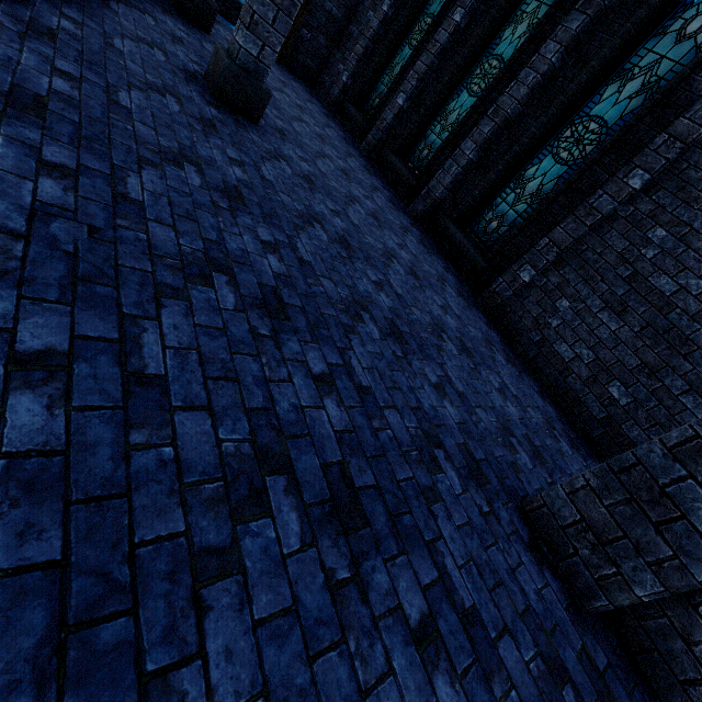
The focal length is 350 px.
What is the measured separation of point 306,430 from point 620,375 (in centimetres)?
530

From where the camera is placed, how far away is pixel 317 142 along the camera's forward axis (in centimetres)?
724

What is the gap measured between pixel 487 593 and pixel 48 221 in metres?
3.30

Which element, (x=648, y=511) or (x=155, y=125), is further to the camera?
(x=155, y=125)

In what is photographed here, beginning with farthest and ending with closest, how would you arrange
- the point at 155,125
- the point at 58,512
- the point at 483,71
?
the point at 483,71 > the point at 155,125 > the point at 58,512

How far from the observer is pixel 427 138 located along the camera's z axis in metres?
8.87

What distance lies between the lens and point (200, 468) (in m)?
1.55

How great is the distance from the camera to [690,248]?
482 cm

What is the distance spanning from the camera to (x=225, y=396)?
187 cm

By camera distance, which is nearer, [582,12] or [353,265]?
[353,265]

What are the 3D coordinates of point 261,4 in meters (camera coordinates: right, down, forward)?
(-1.11, -4.29, 4.36)

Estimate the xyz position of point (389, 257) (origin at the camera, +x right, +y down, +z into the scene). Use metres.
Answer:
(0.58, -1.41, 5.27)

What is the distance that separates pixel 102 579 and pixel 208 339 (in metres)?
1.22

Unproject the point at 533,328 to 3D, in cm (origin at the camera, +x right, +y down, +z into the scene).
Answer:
(320, -39, 616)

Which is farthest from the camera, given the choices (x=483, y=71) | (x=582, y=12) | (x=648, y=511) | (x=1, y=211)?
(x=483, y=71)

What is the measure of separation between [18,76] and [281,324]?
2.58 metres

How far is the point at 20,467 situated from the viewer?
1.18 metres

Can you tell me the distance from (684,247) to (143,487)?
266 inches

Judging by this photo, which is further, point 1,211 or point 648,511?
point 648,511

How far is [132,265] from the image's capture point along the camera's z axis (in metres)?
2.04

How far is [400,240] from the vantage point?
6.31 m

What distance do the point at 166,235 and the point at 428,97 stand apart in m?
8.92

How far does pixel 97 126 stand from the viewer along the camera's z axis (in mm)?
2721
